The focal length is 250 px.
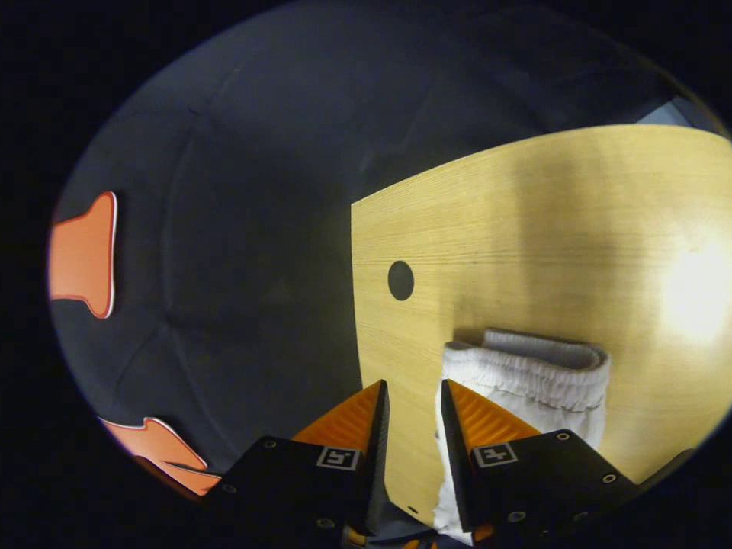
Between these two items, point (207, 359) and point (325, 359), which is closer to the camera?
point (207, 359)

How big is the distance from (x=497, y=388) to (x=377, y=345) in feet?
0.82

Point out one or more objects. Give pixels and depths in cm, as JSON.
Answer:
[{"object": "waistband", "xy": [527, 367], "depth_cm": 14.4}]

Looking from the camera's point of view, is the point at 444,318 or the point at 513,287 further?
the point at 444,318

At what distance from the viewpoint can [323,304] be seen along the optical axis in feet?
1.32

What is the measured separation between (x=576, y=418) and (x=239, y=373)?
39.5cm

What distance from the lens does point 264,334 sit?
12.90 inches

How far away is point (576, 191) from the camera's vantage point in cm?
13.2

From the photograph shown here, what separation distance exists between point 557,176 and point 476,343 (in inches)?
8.07

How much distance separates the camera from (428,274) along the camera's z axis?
0.29 metres

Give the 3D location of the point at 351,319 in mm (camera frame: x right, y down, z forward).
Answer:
(-29, 92, 440)

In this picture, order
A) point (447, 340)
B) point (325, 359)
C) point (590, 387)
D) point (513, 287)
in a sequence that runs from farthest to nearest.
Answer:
point (325, 359)
point (447, 340)
point (513, 287)
point (590, 387)

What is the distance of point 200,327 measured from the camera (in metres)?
0.27

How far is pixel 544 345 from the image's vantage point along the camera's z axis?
0.15 m

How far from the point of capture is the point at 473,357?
18.4 cm

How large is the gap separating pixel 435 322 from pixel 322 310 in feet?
0.65

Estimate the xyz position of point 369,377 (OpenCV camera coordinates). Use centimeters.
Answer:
(0.0, 22.0, 42.5)

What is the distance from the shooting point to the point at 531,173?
16.9cm
